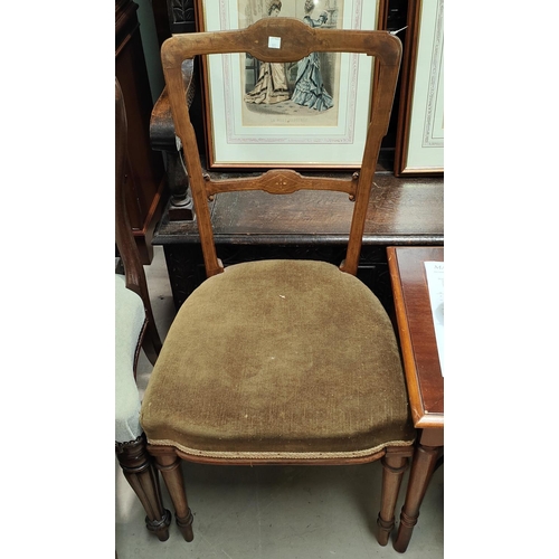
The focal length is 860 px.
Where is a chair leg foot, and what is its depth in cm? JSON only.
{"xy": [144, 484], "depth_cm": 155.2}
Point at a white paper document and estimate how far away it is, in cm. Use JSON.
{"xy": [437, 304], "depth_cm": 151.3}
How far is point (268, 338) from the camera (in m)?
1.535
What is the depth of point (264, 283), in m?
1.656
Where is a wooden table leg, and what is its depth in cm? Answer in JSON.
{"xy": [416, 492], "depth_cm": 153.6}
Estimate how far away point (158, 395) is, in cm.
145.8
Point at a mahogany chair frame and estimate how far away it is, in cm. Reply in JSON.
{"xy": [282, 183], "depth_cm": 160.2}
